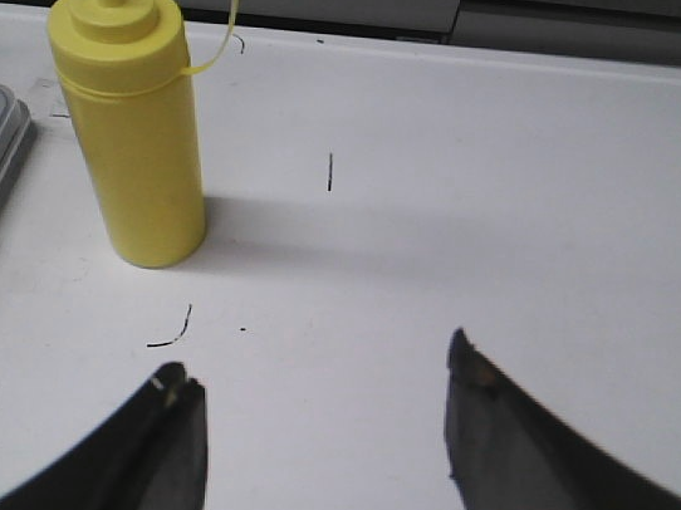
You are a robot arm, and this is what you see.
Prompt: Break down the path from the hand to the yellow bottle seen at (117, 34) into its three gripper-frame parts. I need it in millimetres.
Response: left by 88 millimetres, up by 57 millimetres and forward by 186 millimetres

